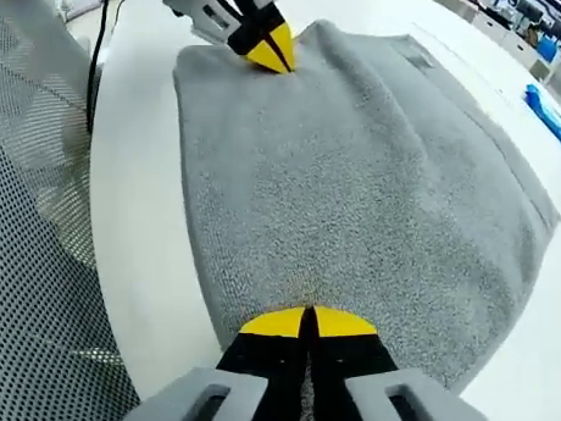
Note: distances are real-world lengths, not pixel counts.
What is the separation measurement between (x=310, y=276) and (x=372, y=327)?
50 mm

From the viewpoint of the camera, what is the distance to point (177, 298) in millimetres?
122

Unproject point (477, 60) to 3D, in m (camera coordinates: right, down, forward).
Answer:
(0.415, -0.315, 0.356)

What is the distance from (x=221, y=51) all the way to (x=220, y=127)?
0.119 meters

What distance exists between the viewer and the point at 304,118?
0.184 meters

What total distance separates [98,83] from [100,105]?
49 mm

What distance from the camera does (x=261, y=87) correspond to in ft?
0.657

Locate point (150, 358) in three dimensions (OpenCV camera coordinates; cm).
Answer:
(-6.8, 7.7, 10.5)

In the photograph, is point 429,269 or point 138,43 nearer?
point 429,269

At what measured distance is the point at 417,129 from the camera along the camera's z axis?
19.6 centimetres

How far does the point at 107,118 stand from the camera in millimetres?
176

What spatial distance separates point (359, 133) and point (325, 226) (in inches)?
3.37

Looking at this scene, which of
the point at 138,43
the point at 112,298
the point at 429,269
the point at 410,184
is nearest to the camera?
the point at 112,298

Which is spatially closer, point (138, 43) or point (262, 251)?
point (262, 251)

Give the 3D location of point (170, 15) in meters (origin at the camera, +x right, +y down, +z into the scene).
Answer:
(-0.183, -0.301, 0.291)

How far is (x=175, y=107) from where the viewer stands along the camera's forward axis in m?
0.185

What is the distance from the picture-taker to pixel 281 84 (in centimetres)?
20.3

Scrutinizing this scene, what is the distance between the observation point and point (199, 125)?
0.176 metres

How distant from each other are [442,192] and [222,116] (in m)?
0.176

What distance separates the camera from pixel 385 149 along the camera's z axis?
0.590ft

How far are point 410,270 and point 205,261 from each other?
11.7 centimetres

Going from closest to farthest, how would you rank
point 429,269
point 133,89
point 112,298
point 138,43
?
1. point 112,298
2. point 429,269
3. point 133,89
4. point 138,43

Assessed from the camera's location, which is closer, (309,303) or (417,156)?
(309,303)
